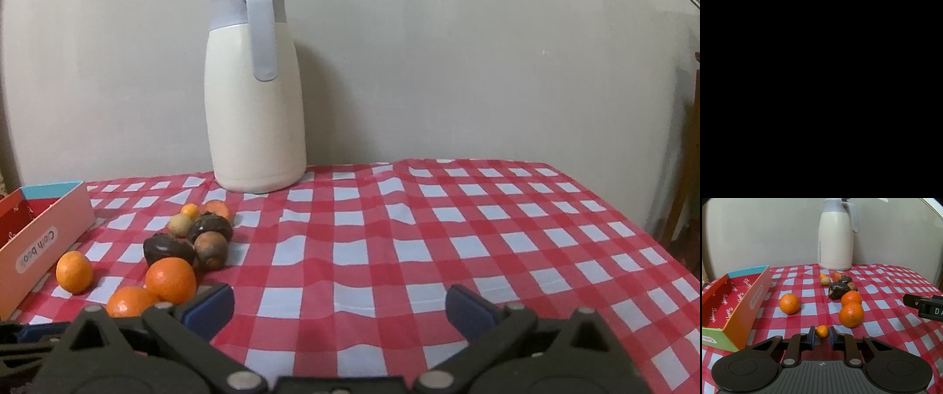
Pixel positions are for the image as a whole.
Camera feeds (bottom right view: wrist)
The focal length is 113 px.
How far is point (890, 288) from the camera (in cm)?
29.6
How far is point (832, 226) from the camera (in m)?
0.296
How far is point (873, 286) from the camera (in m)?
0.291
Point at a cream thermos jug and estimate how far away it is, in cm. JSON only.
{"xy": [835, 241], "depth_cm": 32.3}
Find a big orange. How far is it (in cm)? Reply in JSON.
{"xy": [851, 314], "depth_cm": 16.2}
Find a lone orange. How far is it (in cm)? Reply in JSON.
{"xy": [789, 303], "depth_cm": 19.4}
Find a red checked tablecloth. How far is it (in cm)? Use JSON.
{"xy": [882, 318], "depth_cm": 19.9}
